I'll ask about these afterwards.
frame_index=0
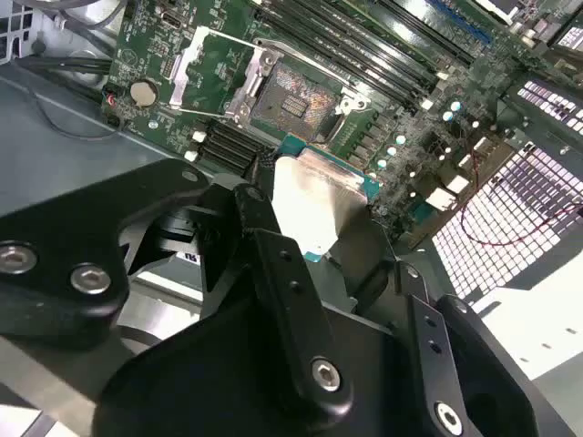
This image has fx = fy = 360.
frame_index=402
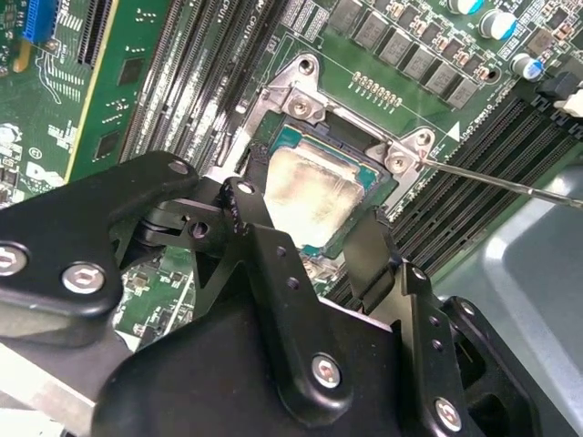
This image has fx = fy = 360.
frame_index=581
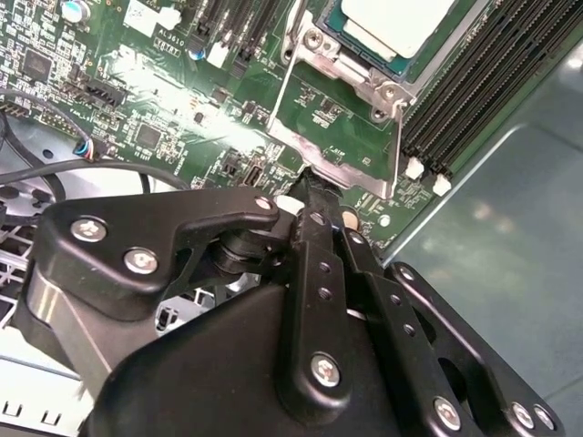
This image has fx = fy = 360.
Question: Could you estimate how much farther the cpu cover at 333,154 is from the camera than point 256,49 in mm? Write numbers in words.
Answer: thirty-two millimetres

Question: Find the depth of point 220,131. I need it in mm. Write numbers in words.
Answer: one hundred ninety-four millimetres

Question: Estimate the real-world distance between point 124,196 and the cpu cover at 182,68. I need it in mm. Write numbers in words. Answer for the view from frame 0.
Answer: one hundred eighty-six millimetres

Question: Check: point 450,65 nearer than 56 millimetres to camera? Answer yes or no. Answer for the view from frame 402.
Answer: no

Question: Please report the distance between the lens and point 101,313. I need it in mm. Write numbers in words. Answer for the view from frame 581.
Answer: sixty-seven millimetres

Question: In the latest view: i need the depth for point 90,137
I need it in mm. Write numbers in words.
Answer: one hundred ninety-two millimetres

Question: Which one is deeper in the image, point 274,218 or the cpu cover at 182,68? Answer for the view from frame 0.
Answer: the cpu cover at 182,68

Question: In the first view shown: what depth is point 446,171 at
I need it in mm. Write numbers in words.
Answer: three hundred sixteen millimetres

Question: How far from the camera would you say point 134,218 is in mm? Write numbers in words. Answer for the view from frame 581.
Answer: seventy-nine millimetres

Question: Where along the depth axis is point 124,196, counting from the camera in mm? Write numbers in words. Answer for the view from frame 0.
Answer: eighty-three millimetres

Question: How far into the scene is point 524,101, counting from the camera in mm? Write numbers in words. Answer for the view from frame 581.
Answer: one hundred eighty-nine millimetres

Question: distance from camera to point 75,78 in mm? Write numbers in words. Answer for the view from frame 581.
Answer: one hundred seventy-five millimetres

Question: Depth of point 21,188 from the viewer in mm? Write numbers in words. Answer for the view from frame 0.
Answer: two hundred seventeen millimetres

